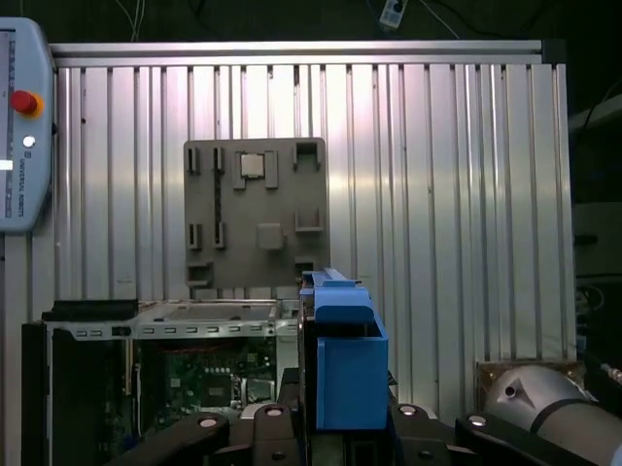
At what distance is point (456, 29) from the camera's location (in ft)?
4.740

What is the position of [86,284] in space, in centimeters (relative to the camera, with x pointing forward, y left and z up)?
(56.4, 32.7, -7.0)

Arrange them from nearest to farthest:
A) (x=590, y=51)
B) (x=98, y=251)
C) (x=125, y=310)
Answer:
(x=125, y=310) < (x=98, y=251) < (x=590, y=51)

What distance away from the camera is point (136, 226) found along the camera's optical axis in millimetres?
569

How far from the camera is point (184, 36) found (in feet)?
4.650

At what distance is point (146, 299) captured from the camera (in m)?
0.565

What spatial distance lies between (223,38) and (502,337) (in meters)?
1.367

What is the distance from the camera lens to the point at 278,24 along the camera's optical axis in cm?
142.3

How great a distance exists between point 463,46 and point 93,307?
0.624 metres

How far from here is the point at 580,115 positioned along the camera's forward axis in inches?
51.70

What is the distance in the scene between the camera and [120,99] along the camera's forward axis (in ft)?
1.881

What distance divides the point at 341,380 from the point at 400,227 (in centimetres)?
48.8

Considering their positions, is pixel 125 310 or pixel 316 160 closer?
pixel 125 310

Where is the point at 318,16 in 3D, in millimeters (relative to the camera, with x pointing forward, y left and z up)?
(1426, -36, 826)

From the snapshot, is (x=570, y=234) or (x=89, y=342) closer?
(x=89, y=342)

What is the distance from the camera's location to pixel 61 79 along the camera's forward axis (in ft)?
1.874

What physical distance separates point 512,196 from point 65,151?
67.7 centimetres

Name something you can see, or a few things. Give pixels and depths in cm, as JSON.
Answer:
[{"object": "grey parts tray", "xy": [259, 213], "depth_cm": 56.5}, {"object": "green board", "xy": [209, 383], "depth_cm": 54.6}, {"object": "case", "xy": [146, 378], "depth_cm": 48.8}]
